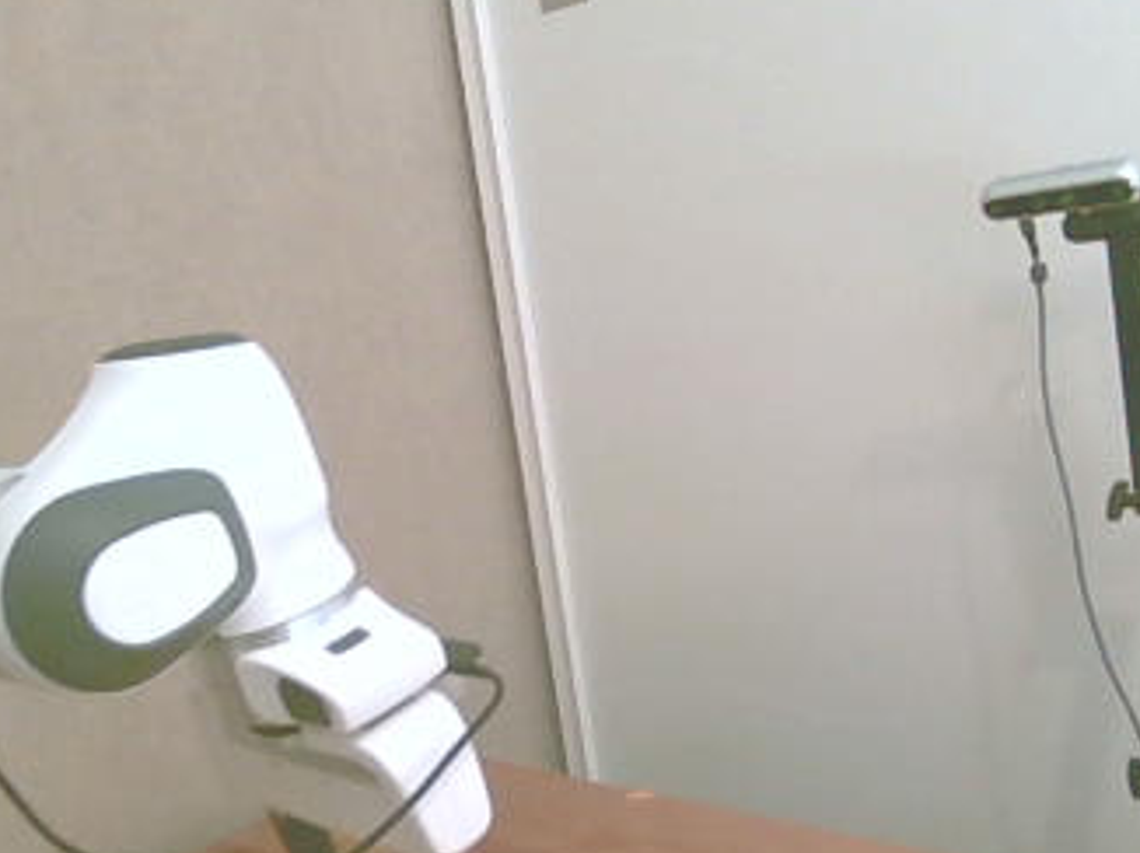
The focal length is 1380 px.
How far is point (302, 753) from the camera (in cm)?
69.8
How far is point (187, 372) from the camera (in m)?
0.60
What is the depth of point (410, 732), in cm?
63.1
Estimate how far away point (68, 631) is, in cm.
54.8
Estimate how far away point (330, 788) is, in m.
0.69
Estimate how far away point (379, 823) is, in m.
0.67
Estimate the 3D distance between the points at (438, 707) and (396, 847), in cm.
8.9
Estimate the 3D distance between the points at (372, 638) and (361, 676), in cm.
2.9
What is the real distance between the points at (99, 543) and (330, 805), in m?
0.21
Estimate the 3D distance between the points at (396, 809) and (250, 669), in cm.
9.5
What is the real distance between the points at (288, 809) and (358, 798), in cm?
9.8
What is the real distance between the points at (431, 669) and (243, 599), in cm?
9.2
